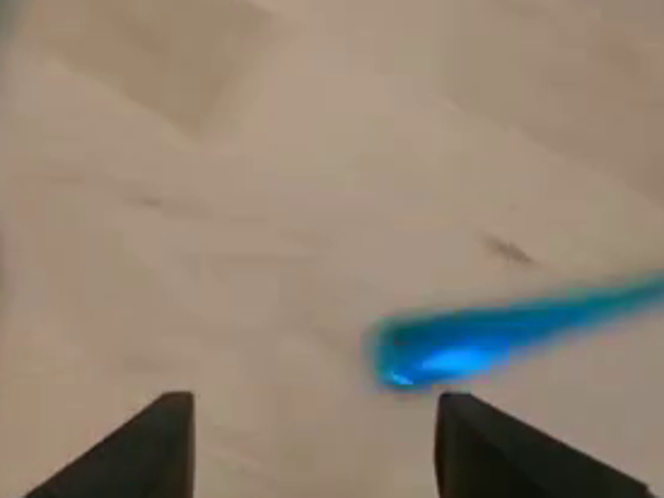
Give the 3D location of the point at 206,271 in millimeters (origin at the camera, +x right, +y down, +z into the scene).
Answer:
(-36, 7, 221)

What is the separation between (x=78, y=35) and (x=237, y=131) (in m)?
0.063

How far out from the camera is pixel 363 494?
203 mm

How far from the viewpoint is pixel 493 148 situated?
0.237 meters

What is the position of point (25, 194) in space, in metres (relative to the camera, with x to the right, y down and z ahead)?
(-0.092, -0.016, 0.226)

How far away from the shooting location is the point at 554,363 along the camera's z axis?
0.217 m

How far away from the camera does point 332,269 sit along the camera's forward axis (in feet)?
0.731

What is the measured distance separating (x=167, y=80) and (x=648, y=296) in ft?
0.501

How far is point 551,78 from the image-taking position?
0.246 meters

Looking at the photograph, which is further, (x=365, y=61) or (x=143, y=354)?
(x=365, y=61)

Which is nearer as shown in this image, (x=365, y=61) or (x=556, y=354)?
(x=556, y=354)

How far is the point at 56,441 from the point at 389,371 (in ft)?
0.303

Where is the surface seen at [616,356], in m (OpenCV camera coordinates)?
(0.075, 0.029, 0.218)

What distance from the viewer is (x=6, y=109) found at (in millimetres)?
235

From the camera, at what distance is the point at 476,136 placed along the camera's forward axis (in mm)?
238

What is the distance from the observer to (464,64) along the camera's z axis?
0.246 meters

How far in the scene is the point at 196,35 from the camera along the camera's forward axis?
0.246 m

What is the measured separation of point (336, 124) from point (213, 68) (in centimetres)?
4.3

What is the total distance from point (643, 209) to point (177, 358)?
13.8 cm

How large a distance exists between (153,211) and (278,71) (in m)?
0.059

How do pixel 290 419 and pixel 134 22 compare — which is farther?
pixel 134 22
